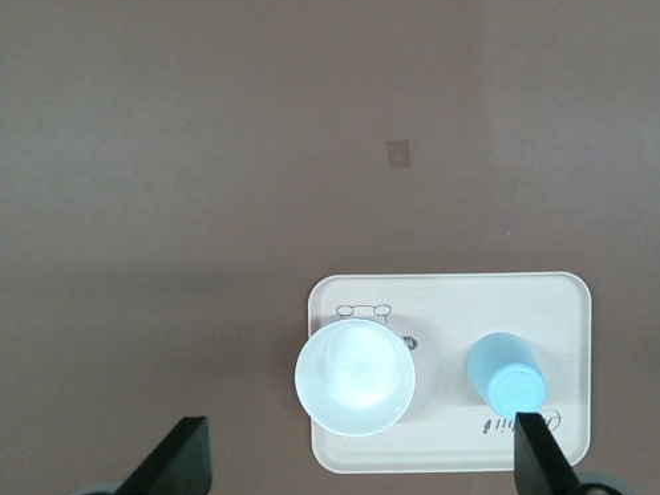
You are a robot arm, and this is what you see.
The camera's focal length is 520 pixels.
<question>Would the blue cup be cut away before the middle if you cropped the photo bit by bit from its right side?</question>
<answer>yes</answer>
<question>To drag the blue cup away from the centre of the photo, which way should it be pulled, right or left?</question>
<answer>right</answer>
